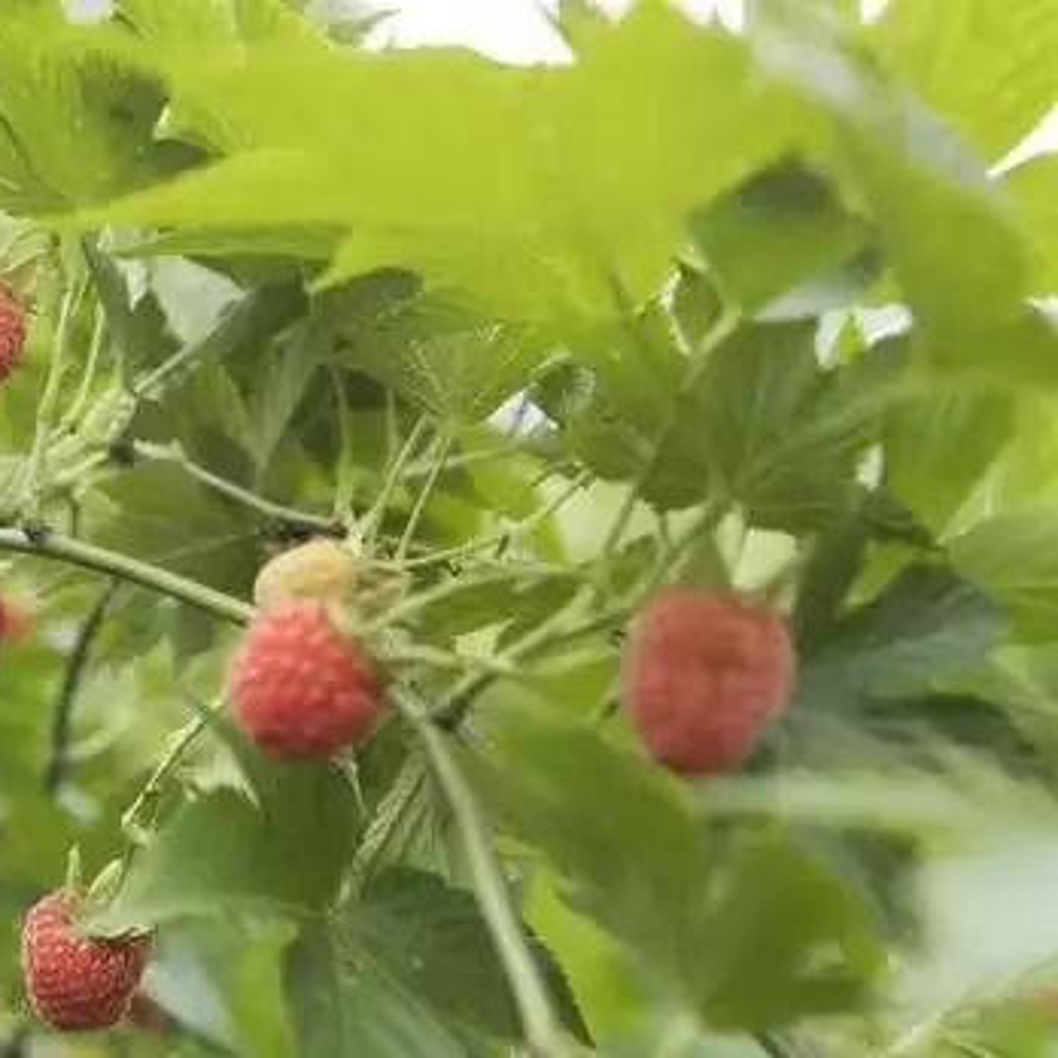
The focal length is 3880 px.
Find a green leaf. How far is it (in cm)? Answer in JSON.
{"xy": [682, 883], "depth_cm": 41.7}
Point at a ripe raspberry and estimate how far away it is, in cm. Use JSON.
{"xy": [703, 676], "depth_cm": 42.0}
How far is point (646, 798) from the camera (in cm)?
41.5
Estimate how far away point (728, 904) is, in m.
0.413
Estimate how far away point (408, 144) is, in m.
0.413
